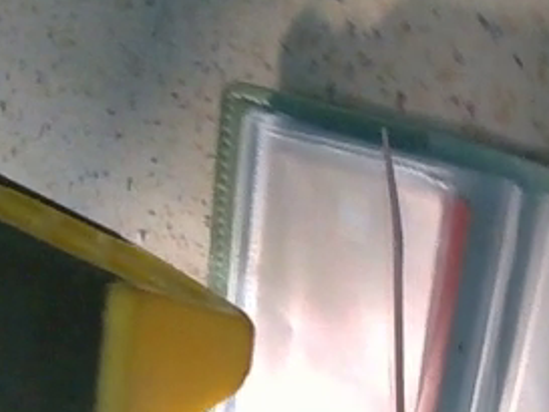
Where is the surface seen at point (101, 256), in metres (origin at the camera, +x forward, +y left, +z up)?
(0.146, 0.030, -0.009)

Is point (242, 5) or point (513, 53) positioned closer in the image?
point (513, 53)

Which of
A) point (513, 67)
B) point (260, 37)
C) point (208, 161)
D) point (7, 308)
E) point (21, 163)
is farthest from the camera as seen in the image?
point (21, 163)

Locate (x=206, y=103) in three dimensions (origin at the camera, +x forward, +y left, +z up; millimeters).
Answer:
(216, 17, 27)

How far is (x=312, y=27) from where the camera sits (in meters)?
0.19

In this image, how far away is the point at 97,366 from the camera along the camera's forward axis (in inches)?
5.28

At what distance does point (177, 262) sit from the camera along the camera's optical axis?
235 mm

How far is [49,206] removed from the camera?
0.17 metres

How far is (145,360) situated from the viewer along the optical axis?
138 millimetres

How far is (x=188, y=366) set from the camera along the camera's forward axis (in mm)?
147

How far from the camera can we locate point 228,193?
0.666ft

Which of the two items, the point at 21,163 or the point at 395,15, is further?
the point at 21,163

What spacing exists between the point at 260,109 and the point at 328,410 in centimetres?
7.3

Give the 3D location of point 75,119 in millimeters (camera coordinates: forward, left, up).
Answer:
(261, 61, 27)

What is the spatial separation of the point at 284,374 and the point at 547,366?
0.07 m

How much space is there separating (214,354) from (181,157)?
0.284ft

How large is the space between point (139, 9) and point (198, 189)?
53mm

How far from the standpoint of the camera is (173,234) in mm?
234

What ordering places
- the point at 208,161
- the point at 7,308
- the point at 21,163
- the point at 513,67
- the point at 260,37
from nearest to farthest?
the point at 7,308 < the point at 513,67 < the point at 260,37 < the point at 208,161 < the point at 21,163

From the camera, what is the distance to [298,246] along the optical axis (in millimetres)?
181

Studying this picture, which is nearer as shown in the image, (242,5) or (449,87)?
(449,87)

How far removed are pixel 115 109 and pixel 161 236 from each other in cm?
4.0

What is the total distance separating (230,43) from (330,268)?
67mm
